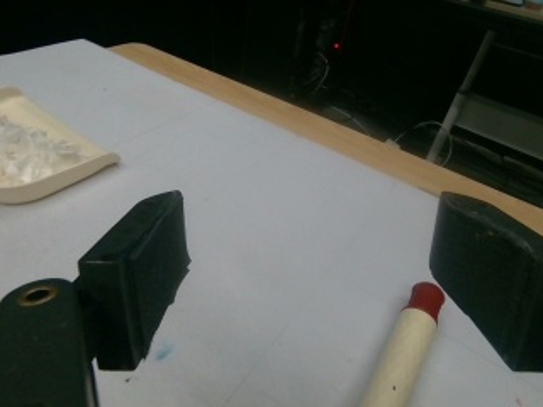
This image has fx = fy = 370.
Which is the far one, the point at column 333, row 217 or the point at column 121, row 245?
the point at column 333, row 217
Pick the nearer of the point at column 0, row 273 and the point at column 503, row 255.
the point at column 503, row 255
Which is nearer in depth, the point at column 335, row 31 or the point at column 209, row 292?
the point at column 209, row 292
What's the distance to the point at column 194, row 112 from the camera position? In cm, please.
about 42.5 centimeters
